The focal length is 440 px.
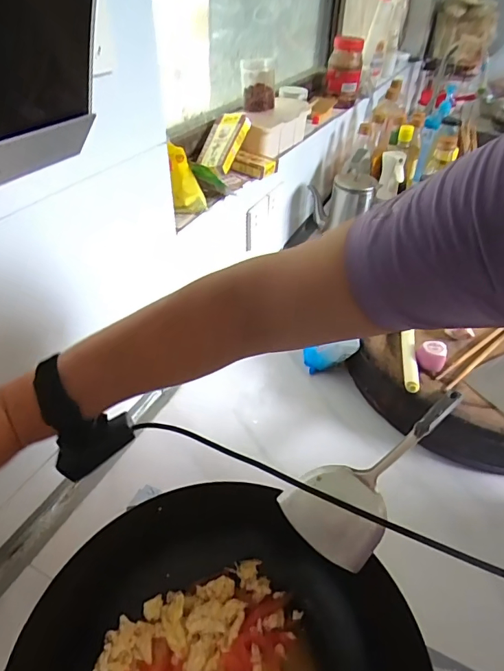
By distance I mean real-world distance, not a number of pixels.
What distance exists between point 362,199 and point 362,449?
600 mm

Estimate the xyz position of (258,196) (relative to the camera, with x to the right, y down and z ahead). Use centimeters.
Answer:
(1.3, -27.7, 87.4)

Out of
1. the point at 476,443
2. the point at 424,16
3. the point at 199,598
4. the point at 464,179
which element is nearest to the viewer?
the point at 464,179

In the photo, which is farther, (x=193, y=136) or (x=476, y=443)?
(x=193, y=136)

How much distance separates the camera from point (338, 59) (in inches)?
45.33

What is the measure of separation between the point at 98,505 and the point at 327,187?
122.2cm

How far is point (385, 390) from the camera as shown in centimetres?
69.3

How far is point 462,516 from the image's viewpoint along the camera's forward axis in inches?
23.48

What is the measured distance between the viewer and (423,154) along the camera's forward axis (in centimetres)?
139.9

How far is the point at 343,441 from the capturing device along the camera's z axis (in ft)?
2.265

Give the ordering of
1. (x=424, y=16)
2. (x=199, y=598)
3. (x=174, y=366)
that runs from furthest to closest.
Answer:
(x=424, y=16), (x=199, y=598), (x=174, y=366)

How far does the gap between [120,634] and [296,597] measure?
0.173 meters

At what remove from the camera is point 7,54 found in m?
0.387

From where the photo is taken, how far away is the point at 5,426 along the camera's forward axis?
1.192 ft

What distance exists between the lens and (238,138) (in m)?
0.801

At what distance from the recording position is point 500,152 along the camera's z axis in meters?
0.221

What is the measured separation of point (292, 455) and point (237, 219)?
0.459 meters

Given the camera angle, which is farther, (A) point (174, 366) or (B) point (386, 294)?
(A) point (174, 366)

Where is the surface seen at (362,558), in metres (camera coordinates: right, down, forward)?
(0.099, 0.201, 0.395)

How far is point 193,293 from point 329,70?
42.80 inches

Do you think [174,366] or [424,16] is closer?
[174,366]

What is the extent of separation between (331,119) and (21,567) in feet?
3.757

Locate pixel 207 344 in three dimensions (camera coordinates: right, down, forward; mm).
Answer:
(-37, 8, 360)
